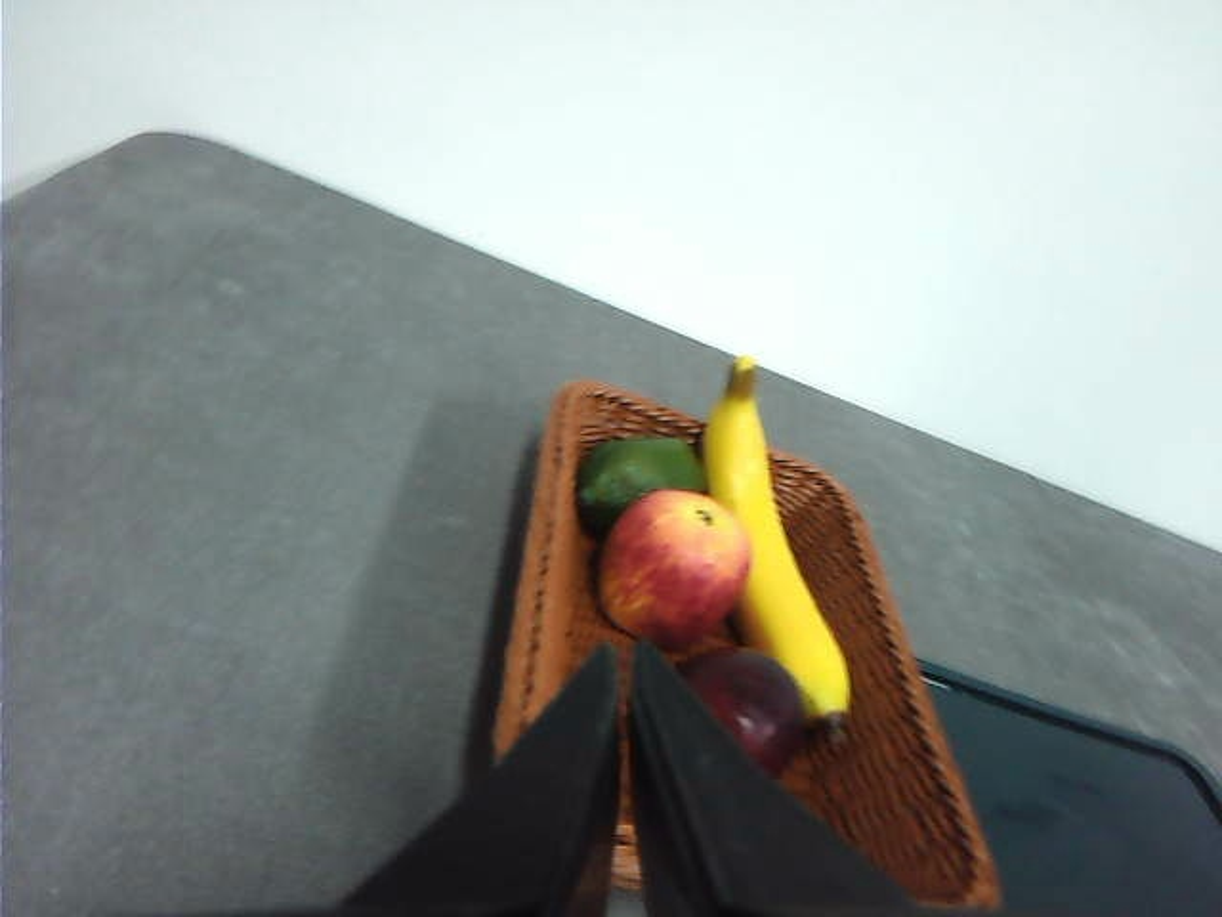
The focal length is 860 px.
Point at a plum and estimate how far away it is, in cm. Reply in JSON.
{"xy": [749, 705], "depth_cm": 33.1}
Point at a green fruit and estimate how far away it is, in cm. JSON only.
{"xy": [634, 476], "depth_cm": 44.0}
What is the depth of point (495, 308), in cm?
66.6
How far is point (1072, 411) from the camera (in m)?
0.84
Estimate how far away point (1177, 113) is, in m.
0.69
